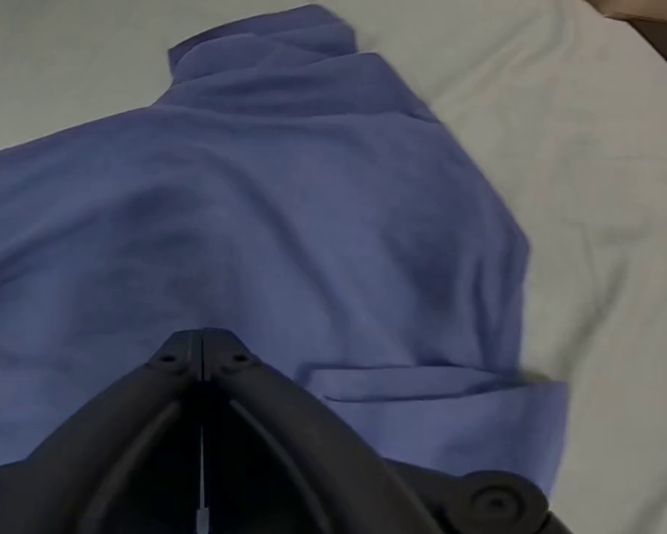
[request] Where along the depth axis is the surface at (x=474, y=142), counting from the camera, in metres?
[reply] About 0.306 m
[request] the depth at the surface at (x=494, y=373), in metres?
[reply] About 0.227 m
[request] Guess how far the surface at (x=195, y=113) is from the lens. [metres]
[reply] About 0.273 m
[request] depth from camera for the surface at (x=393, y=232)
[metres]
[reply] About 0.256 m
